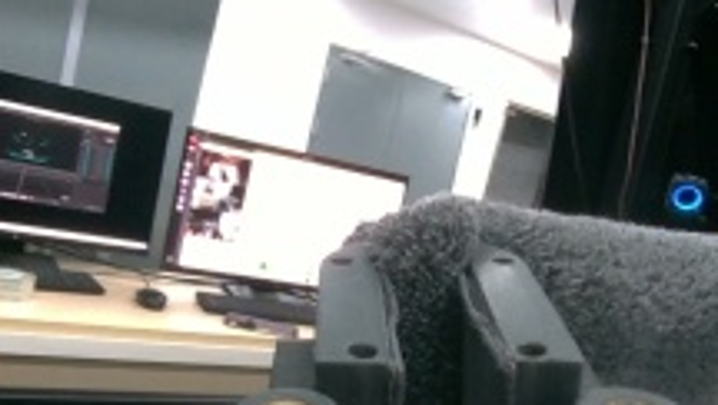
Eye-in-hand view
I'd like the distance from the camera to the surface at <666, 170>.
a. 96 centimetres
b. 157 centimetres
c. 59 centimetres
b. 157 centimetres
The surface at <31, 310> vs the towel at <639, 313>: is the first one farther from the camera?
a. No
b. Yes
b. Yes
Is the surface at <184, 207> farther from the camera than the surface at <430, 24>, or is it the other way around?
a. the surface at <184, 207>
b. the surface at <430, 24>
b. the surface at <430, 24>
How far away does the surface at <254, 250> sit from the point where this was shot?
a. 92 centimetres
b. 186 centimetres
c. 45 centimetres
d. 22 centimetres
b. 186 centimetres
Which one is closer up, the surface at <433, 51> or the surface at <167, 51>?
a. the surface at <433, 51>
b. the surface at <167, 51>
b. the surface at <167, 51>
